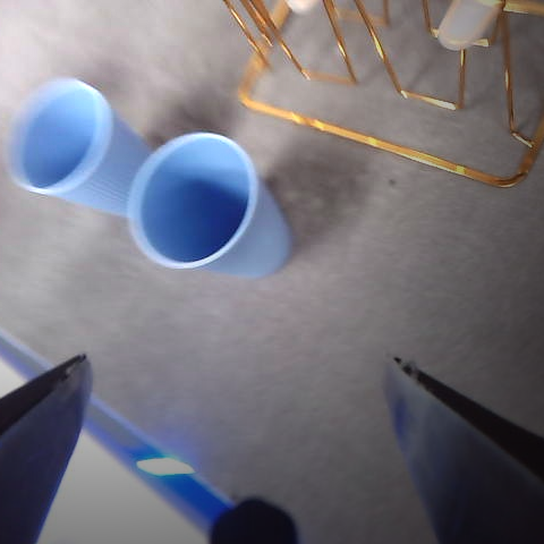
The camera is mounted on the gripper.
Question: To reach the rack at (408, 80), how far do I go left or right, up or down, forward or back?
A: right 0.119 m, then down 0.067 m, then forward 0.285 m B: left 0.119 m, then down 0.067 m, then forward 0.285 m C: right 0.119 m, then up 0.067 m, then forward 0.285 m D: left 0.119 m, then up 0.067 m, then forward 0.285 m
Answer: C

